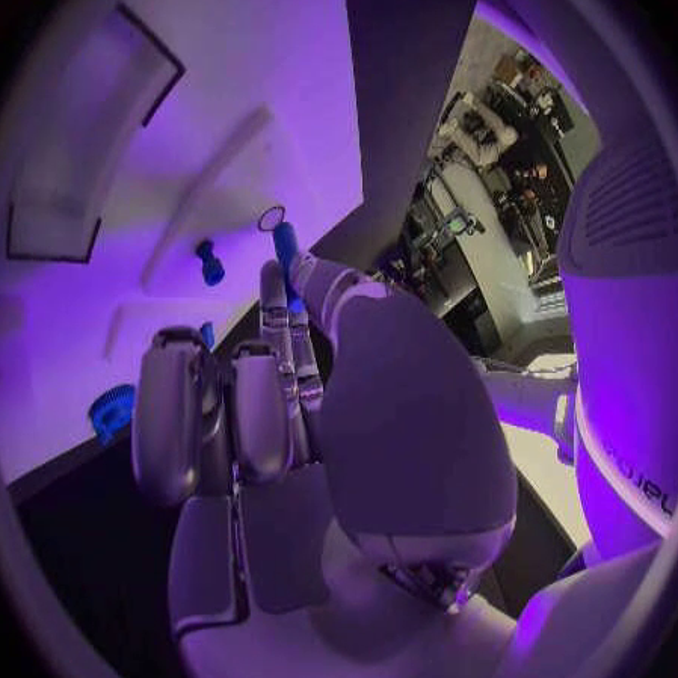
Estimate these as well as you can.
the surface at x=360, y=162 depth (from camera) (millimetres) = 153
the surface at x=381, y=233 camera depth (millimetres) = 386
the surface at x=351, y=115 distance from the surface at x=180, y=228 (millimetres) = 118
the surface at x=221, y=136 depth (millimetres) = 65
